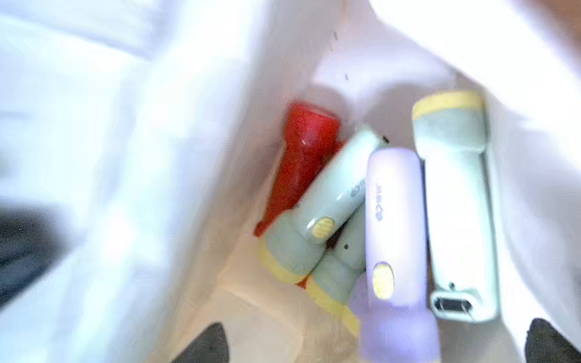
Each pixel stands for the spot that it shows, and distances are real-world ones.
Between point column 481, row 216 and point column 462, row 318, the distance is 2.0 in.
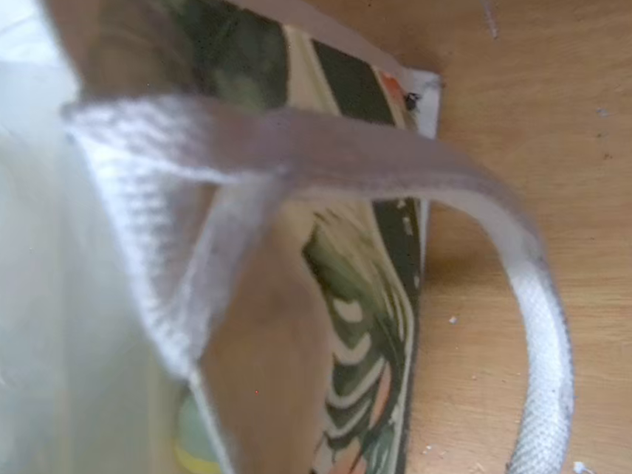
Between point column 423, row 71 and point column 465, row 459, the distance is 8.5 in.
